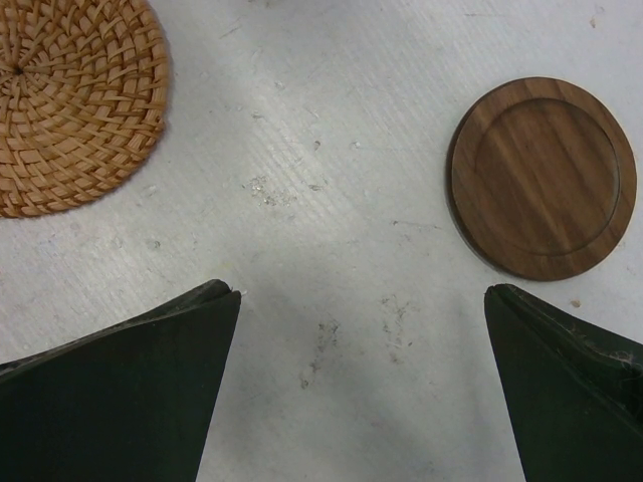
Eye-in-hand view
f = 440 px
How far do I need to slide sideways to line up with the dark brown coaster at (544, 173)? 80 millimeters to the right
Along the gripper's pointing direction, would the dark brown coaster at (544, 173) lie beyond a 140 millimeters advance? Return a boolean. False
